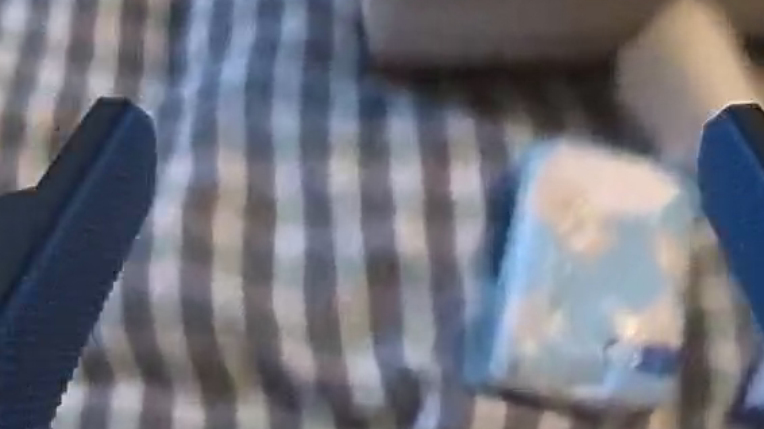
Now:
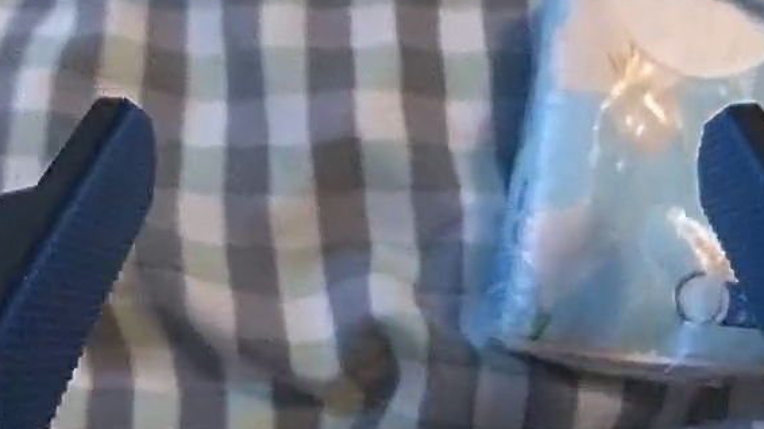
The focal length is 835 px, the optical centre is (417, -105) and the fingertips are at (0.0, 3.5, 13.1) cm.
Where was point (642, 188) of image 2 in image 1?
[582, 284]
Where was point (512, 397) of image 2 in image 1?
[495, 416]
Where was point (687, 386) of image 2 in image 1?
[618, 412]
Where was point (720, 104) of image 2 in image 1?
[637, 230]
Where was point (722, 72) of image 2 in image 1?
[641, 208]
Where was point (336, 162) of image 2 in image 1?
[381, 267]
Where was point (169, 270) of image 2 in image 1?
[269, 337]
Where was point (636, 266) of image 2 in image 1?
[576, 333]
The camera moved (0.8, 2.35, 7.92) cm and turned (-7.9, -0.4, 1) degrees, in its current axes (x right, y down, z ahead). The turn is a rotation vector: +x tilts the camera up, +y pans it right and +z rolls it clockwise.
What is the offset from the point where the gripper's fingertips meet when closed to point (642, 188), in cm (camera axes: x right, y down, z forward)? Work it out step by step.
Match in image 1: (582, 284)
Lens distortion: too large to triangulate
Estimated depth ≈ 13.1 cm
Right of the camera ≈ 3.8 cm
Down from the camera ≈ 4.9 cm
From the fingertips = (right, down, depth) - fingertips = (3.8, 4.9, 13.1) - (0.0, 3.5, 13.1) = (3.8, 1.4, 0.0) cm
Between the fingers? maybe
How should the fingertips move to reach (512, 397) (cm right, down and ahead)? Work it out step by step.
Match in image 1: (495, 416)
Lens distortion: too large to triangulate
Estimated depth ≈ 11.9 cm
Right of the camera ≈ 1.6 cm
Down from the camera ≈ 8.3 cm
From the fingertips = (right, down, depth) - fingertips = (1.6, 8.3, 11.9) - (0.0, 3.5, 13.1) = (1.6, 4.8, -1.2) cm
Between the fingers? no
